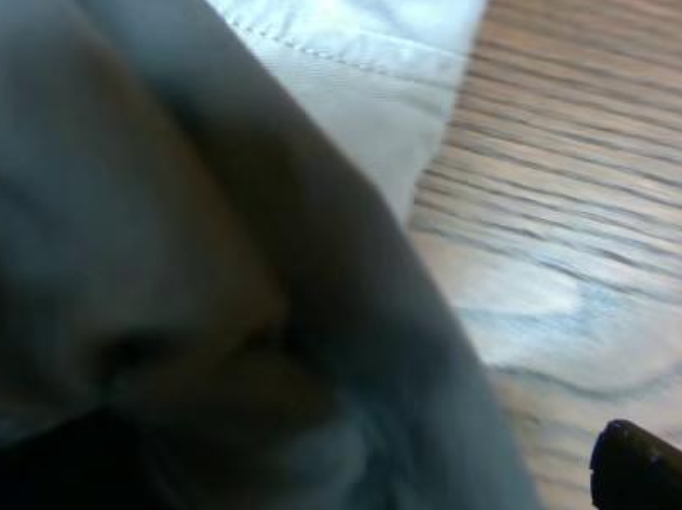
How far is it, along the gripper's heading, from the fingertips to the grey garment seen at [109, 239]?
5.8 cm

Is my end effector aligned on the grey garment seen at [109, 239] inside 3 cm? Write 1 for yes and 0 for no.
0

